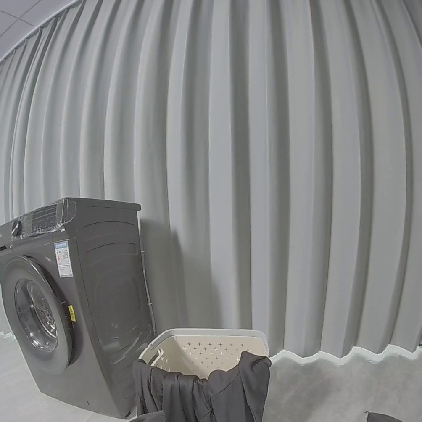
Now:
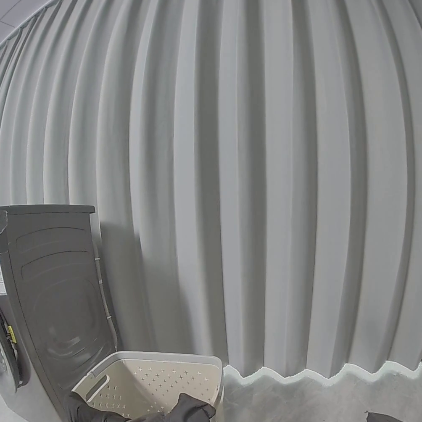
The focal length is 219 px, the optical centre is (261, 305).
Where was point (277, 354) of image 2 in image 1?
[297, 337]
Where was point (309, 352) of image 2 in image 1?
[323, 335]
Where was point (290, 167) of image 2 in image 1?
[311, 179]
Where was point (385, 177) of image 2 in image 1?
[388, 188]
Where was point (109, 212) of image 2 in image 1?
[149, 210]
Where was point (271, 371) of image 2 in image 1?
[290, 353]
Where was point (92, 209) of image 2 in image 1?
[138, 206]
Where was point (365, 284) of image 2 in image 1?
[370, 277]
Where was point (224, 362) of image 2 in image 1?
hidden
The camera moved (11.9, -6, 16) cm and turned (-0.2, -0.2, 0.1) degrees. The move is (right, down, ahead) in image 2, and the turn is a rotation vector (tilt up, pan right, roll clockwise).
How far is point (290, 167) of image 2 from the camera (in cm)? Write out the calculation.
Match in image 1: (311, 179)
Lens distortion: too large to triangulate
Depth by eye ≈ 71.5 cm
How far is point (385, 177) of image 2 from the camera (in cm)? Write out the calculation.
Match in image 1: (388, 188)
Lens distortion: too large to triangulate
Depth by eye ≈ 72.6 cm
